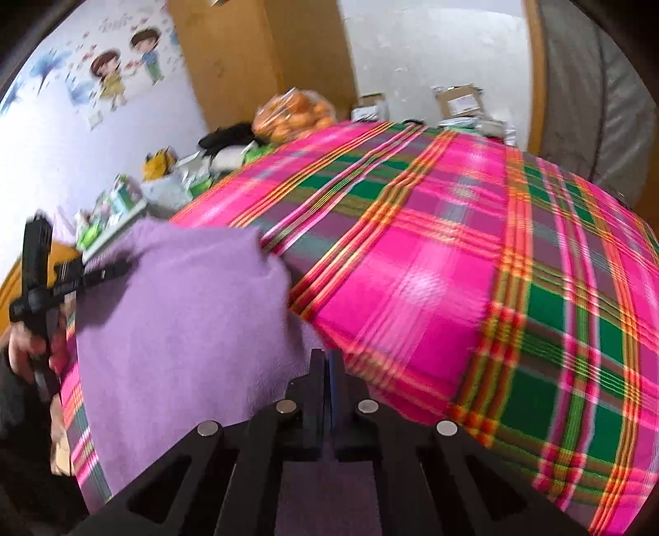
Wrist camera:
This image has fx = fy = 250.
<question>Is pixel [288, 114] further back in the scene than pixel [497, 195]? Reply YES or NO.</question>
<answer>YES.</answer>
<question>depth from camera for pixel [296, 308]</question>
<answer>6.8 inches.</answer>
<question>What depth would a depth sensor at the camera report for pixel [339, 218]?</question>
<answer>9.2 inches.</answer>
